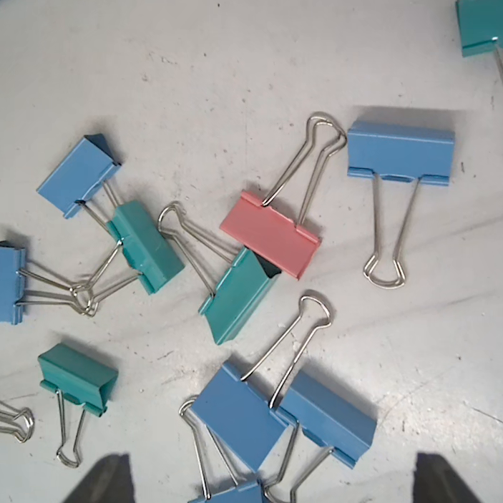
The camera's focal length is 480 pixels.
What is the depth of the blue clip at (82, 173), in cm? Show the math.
True span ~ 5.3 cm
Edge pixels: (54, 204), (108, 145)
Span in pixels = sqrt((108 - 54)**2 + (204 - 145)**2) = 80 px
Depth = focal length * true span / span in pixels = 480 * 5.3 / 80 = 31.8 cm
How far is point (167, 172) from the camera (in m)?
0.29
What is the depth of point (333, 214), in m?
0.26
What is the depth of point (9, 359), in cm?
34.9
